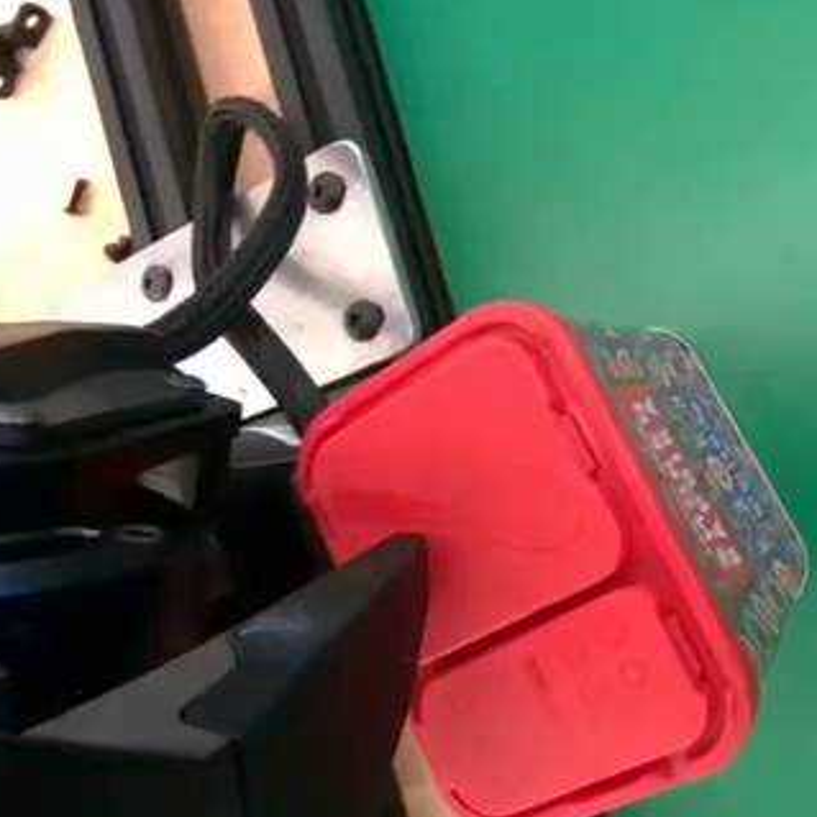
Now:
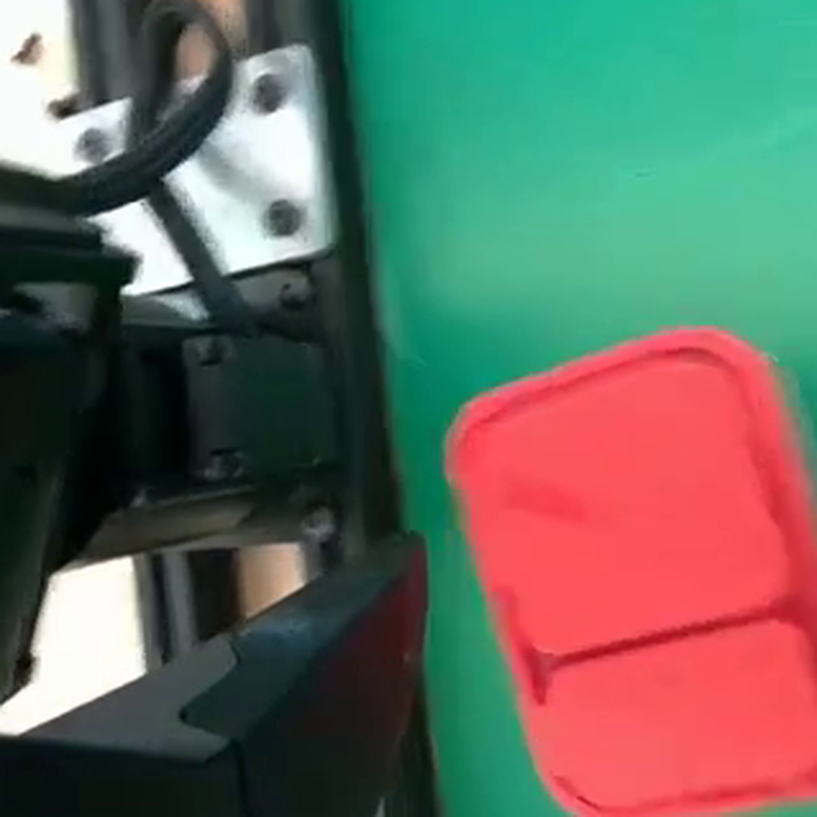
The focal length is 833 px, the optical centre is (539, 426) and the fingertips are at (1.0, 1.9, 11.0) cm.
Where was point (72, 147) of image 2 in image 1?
[137, 290]
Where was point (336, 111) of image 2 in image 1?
[402, 196]
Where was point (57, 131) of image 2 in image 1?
[119, 277]
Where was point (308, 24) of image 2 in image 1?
[353, 112]
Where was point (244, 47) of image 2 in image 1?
[298, 147]
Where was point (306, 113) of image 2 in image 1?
[370, 206]
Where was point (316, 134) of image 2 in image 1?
[384, 225]
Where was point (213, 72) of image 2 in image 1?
[281, 183]
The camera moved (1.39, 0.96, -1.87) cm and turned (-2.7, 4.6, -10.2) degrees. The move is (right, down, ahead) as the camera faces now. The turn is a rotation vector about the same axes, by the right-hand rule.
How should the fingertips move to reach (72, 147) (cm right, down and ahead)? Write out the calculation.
Match in image 1: (137, 290)
Lens distortion: small, but the point shifts too little to triangulate reliably
Estimated depth ≈ 22.1 cm
Right of the camera = (x - centre x) * depth / focal length = (72 - 539) * 22.1 / 833 = -12.4 cm
Down from the camera = (y - centre y) * depth / focal length = (147 - 426) * 22.1 / 833 = -7.4 cm
From the fingertips = (right, down, depth) - fingertips = (-12.4, -7.4, 22.1) - (1.0, 1.9, 11.0) = (-13.4, -9.3, 11.1) cm
Between the fingers? no
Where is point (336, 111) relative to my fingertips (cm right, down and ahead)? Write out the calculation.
Match in image 1: (402, 196)
Lens distortion: small
Without the rotation = (402, 196) rotated by (2.7, -4.6, 10.2) degrees = (378, 122)
Disparity in x = 378 - 336 = 42 px
Pixels from centre = 378 - 539 = -161 px
Depth = (focal length * move right - pixels from centre * move ahead) / disparity = (833 * 1.39 - (-161) * (-1.87)) / 42 = (1157.87 - 301.07) / 42 = 856.8 / 42 = 20.4 cm
Right of the camera = (x - centre x) * depth / focal length = (336 - 539) * 20.4 / 833 = -5.0 cm
Down from the camera = (y - centre y) * depth / focal length = (111 - 426) * 20.4 / 833 = -7.7 cm
From the fingertips = (right, down, depth) - fingertips = (-5.0, -7.7, 20.4) - (1.0, 1.9, 11.0) = (-6.0, -9.6, 9.4) cm
Between the fingers? no
